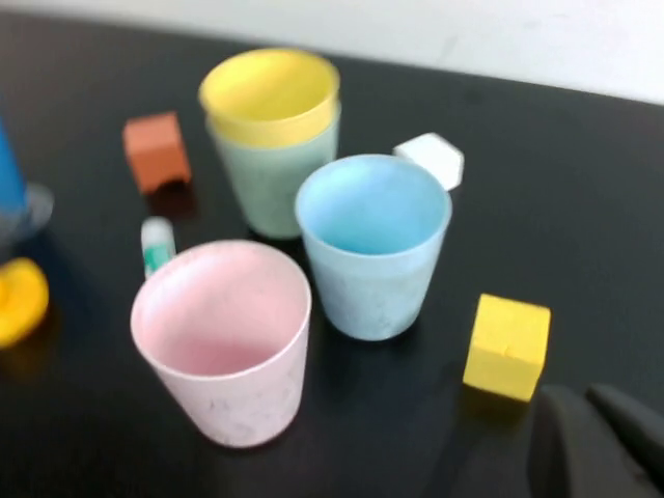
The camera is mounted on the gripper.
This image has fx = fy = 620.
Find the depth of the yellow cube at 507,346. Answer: 12.4 inches
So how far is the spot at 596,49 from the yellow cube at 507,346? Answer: 13.1 inches
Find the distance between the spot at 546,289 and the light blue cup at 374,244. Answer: 4.2 inches
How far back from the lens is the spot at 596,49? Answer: 20.7 inches
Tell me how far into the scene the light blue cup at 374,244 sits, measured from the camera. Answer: 15.2 inches
